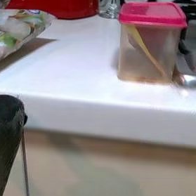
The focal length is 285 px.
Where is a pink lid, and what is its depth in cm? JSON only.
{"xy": [152, 13], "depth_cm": 27.5}
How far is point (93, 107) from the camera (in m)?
0.250
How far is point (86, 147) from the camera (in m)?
0.281
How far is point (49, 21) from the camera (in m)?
0.390
